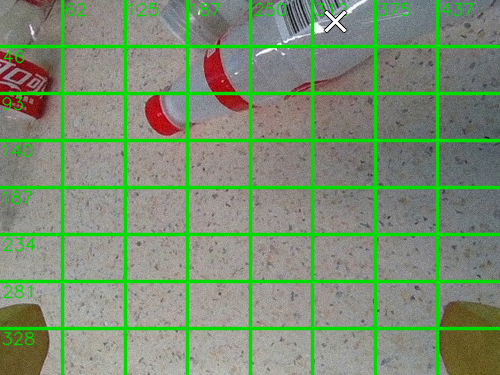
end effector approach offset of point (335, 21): 4.9 inches
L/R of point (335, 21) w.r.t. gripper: right
